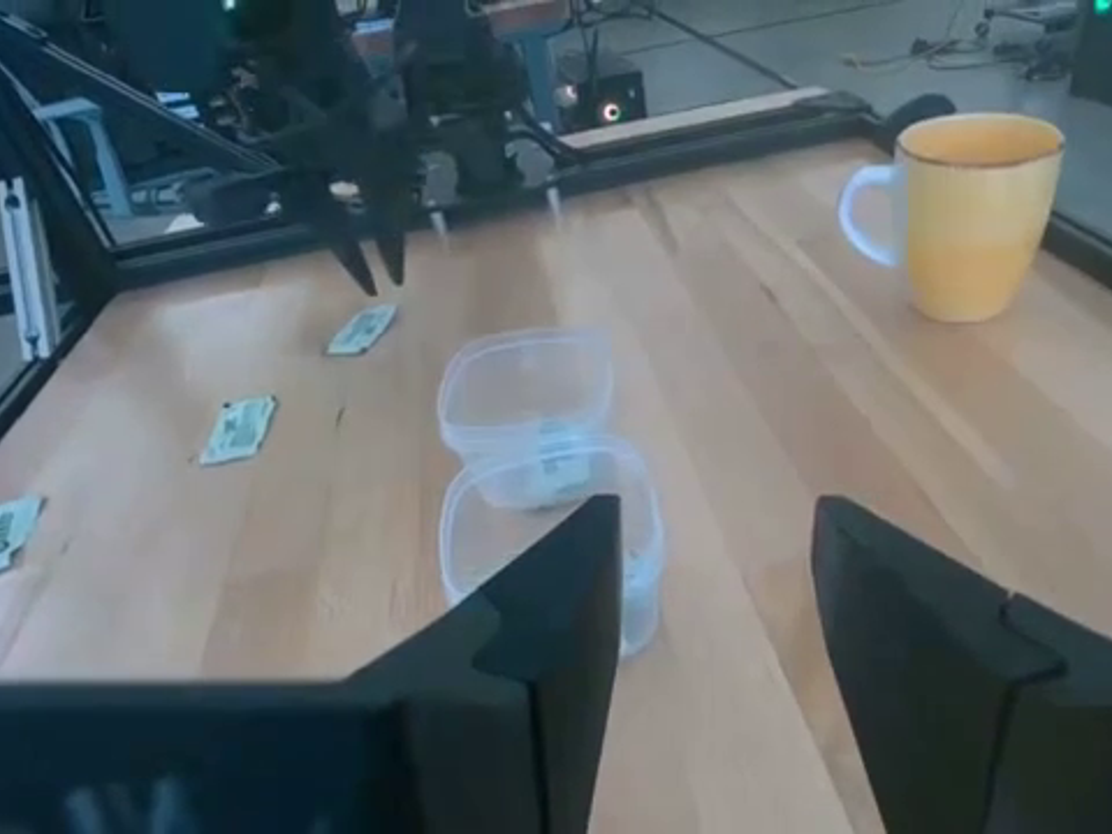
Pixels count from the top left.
narrower than 4.8 cm, the orange cup?
No

What's the distance to the orange cup from the camera position?
40 cm

